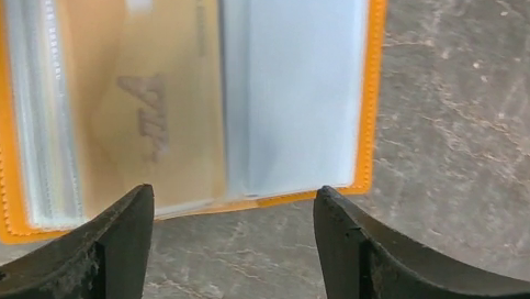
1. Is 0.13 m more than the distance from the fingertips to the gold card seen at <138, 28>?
yes
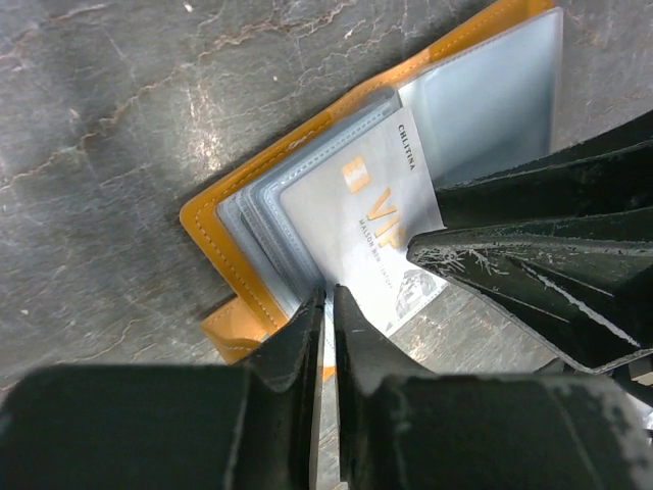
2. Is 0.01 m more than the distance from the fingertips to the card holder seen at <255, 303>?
no
